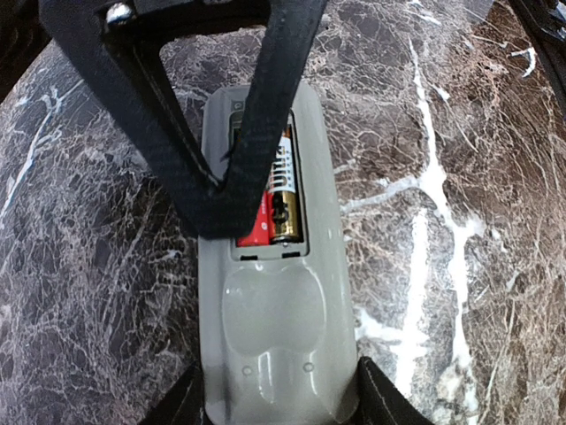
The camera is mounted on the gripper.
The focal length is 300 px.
How far is the spot at pixel (342, 238) from the spot at pixel (419, 99)?
[1] 3.6 in
[2] 2.5 in
Answer: 1
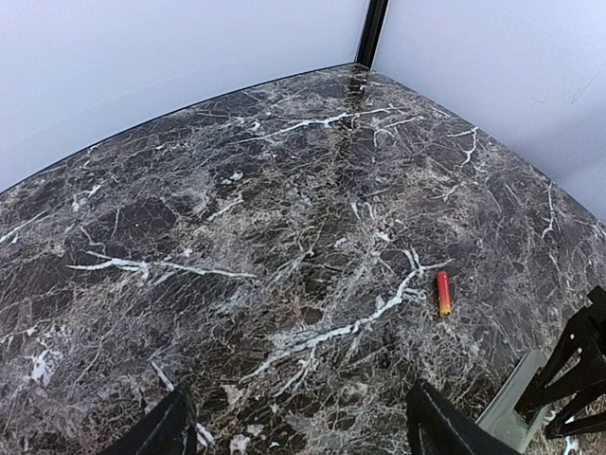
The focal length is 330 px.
How far is the spot at pixel (558, 134) from the spot at pixel (264, 281)?
[1] 77.0 in
[2] 23.9 in
[3] 42.9 in
Answer: 2
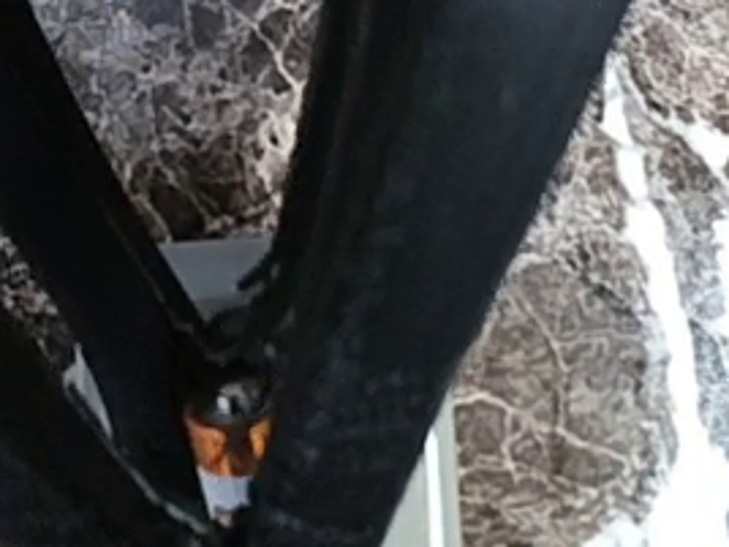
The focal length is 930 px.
How far is the spot at pixel (129, 134) from the spot at pixel (466, 526)?
[1] 5.1 in
[2] 3.2 in
Answer: 2
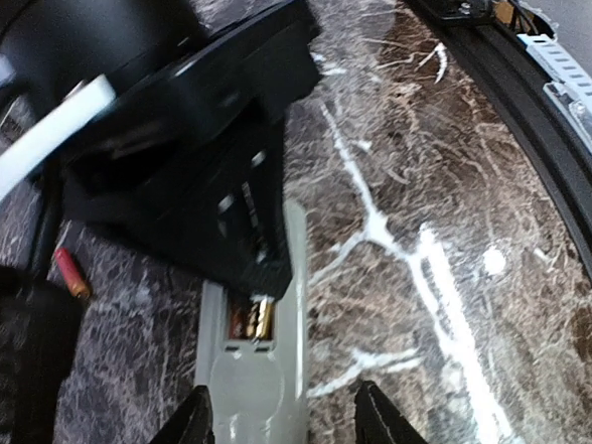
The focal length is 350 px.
How far is the spot at pixel (395, 54) from the spot at pixel (195, 392)?
[1] 5.6 in
[2] 10.4 in
[3] 3.1 in
[4] 19.1 in
Answer: 2
